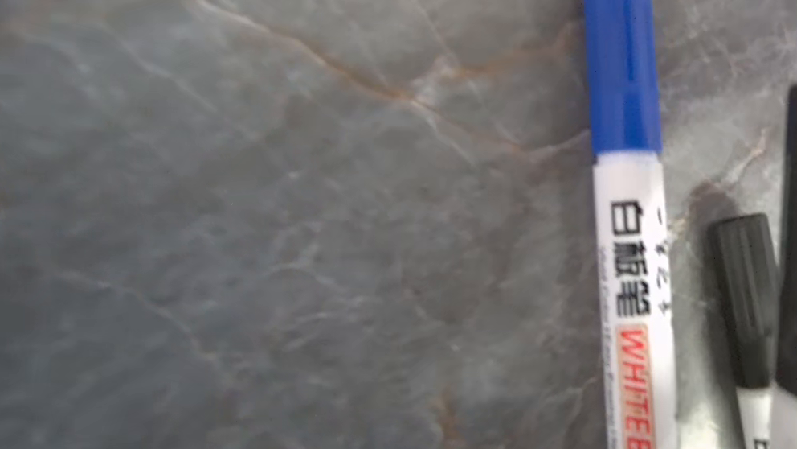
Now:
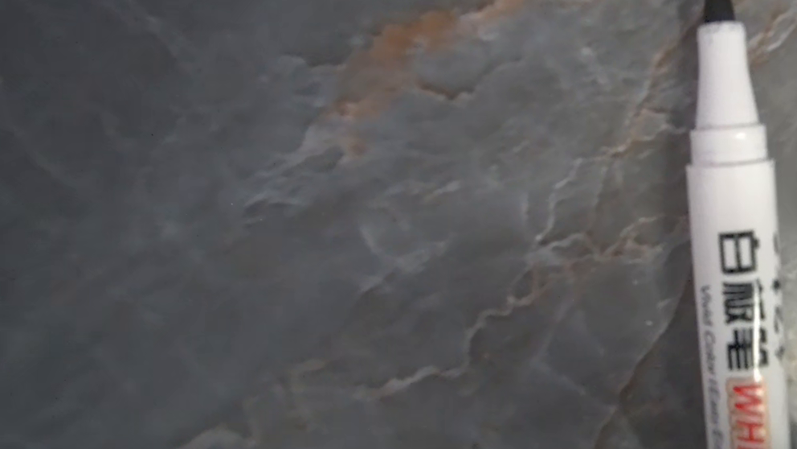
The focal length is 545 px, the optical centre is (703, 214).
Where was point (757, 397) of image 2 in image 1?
moved
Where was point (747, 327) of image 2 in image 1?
moved
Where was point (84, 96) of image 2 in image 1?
out of view
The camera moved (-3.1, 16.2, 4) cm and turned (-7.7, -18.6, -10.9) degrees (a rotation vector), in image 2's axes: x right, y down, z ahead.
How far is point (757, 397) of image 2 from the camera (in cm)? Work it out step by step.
In image 1: it moved, so can't triangulate
Depth ≈ 8.5 cm
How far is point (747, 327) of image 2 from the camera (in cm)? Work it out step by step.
In image 1: it moved, so can't triangulate
Depth ≈ 8.3 cm
